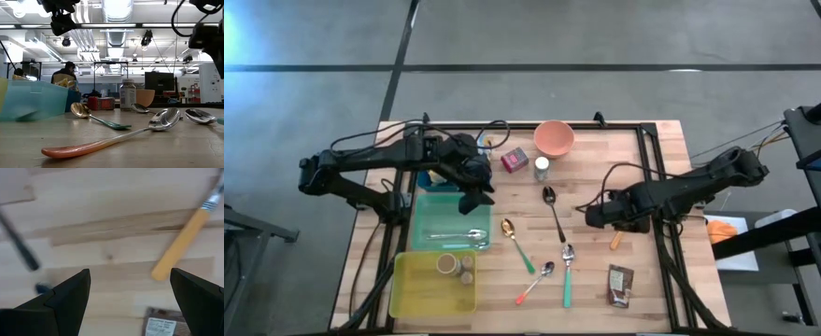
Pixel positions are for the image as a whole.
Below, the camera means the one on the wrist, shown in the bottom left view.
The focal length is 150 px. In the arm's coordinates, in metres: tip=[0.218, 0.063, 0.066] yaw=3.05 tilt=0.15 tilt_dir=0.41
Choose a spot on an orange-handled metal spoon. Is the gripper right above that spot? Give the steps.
Orange-handled metal spoon: at (190, 238)
Spot straight below the gripper: (136, 239)
Error right in the picture ~ 0.059 m
Error up in the picture ~ 0.006 m
Picture right, in the arm's axes = (cos(yaw), sin(yaw)) = (cos(3.05), sin(3.05)) = (-0.996, 0.091)
Picture up, in the arm's axes = (-sin(yaw), cos(yaw)) = (-0.091, -0.996)
Move = error right * picture right + error up * picture up = 0.059 * (-0.996, 0.091) + 0.006 * (-0.091, -0.996) = (-0.059, -0.001) m
New position = tip + move = (0.218, 0.063) + (-0.059, -0.001) = (0.159, 0.062) m
Length of the move = sqrt((-0.059)**2 + (-0.001)**2) = 0.059 m
Lined up (within 0.02 m)? 0.059 >= 0.02, so no
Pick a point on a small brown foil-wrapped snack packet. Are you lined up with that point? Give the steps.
Small brown foil-wrapped snack packet: at (162, 328)
Spot straight below the gripper: (136, 239)
Error right in the picture ~ 0.045 m
Error up in the picture ~ -0.135 m
Picture right, in the arm's axes = (cos(yaw), sin(yaw)) = (cos(3.05), sin(3.05)) = (-0.996, 0.091)
Picture up, in the arm's axes = (-sin(yaw), cos(yaw)) = (-0.091, -0.996)
Move = error right * picture right + error up * picture up = 0.045 * (-0.996, 0.091) + (-0.135) * (-0.091, -0.996) = (-0.033, 0.139) m
New position = tip + move = (0.218, 0.063) + (-0.033, 0.139) = (0.185, 0.202) m
Length of the move = sqrt((-0.033)**2 + 0.139**2) = 0.143 m
Lined up (within 0.02 m)? 0.143 >= 0.02, so no
